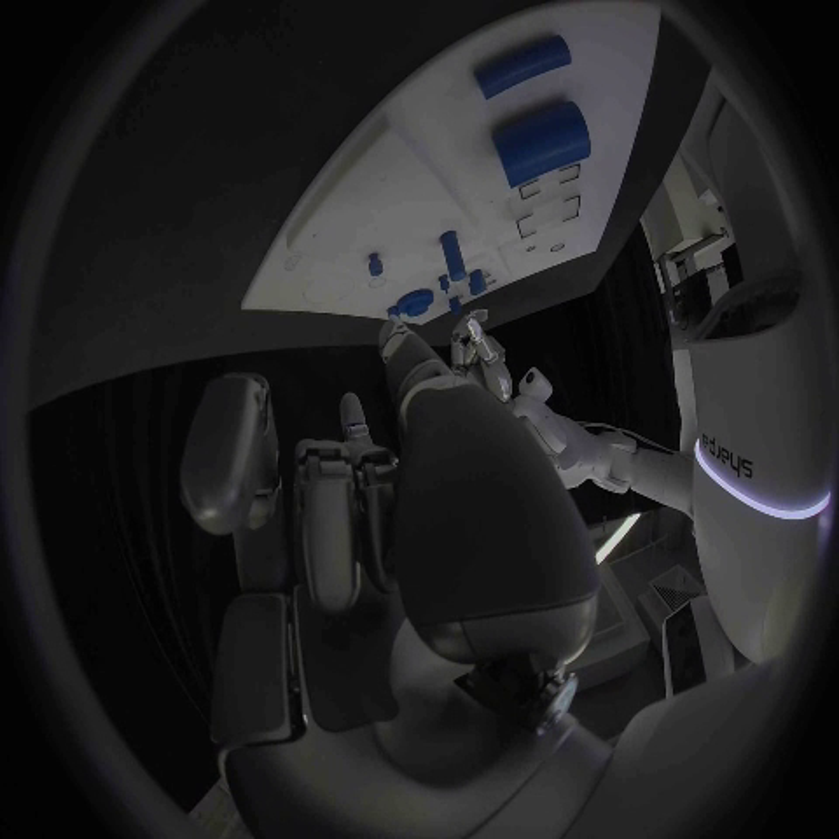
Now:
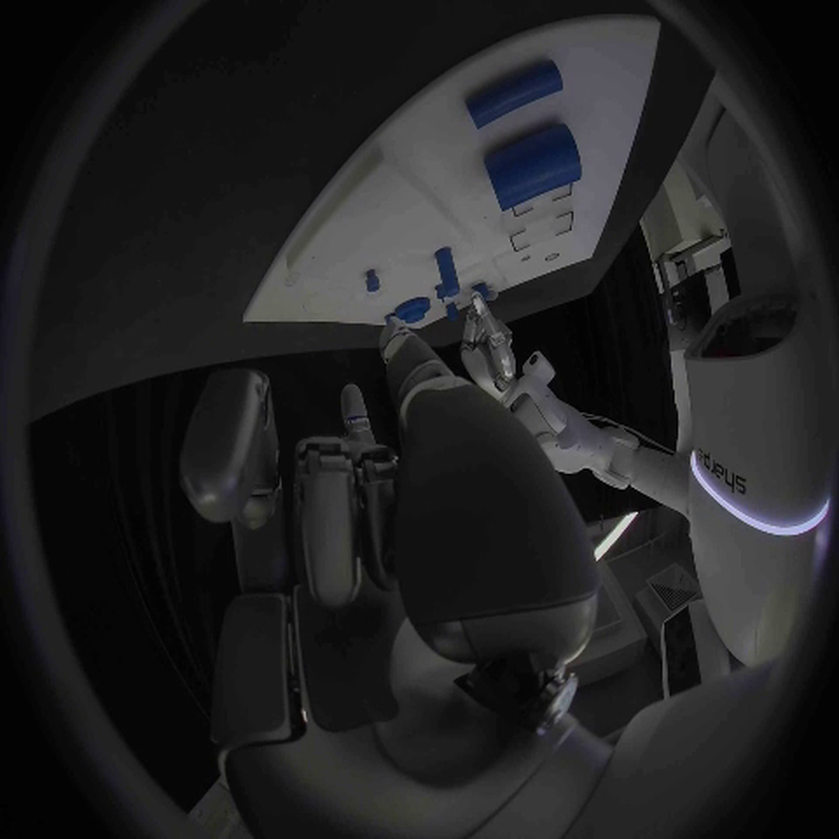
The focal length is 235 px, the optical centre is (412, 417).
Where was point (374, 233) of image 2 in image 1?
[379, 210]
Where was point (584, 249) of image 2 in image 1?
[590, 239]
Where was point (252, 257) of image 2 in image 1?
[251, 237]
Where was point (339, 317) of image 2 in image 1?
[341, 307]
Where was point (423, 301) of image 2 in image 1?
[427, 293]
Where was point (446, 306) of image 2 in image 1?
[449, 300]
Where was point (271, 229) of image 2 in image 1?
[272, 206]
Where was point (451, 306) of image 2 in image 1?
[455, 301]
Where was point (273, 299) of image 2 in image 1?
[272, 284]
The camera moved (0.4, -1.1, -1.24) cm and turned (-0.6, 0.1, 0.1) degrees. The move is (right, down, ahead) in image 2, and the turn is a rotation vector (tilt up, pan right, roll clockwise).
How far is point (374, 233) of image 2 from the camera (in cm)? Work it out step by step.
Same point in image 1: (379, 210)
Lens distortion: too large to triangulate
Estimated depth: about 16.2 cm
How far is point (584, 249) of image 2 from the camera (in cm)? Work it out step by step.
Same point in image 1: (590, 239)
Lens distortion: too large to triangulate
Estimated depth: about 27.6 cm
